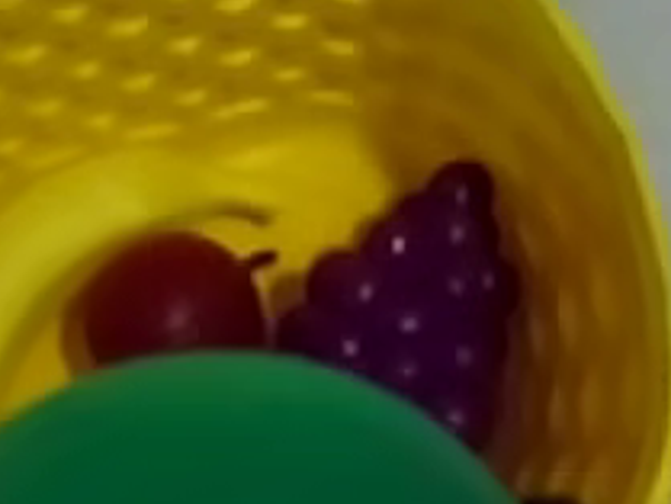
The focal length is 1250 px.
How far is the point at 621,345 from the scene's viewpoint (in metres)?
0.30

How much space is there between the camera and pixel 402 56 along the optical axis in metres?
0.36

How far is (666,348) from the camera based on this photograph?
285 millimetres

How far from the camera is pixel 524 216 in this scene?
13.49 inches

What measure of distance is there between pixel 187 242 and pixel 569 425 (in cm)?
12.3

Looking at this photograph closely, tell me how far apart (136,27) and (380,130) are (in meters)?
0.09

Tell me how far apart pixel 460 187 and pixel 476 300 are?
0.112ft

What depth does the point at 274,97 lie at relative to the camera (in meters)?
0.38

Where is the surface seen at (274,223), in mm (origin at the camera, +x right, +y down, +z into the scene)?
(-19, -9, 382)

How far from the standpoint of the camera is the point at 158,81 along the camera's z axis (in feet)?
1.19

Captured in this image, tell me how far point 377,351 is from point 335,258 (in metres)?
0.03

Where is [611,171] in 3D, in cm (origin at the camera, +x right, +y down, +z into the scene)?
(6.8, -1.9, 29.9)

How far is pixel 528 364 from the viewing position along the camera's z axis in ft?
1.11

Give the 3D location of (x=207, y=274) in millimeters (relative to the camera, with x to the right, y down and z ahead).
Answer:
(-36, 6, 351)

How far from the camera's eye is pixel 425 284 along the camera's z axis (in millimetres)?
339

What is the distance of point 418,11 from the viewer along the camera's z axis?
1.137 feet
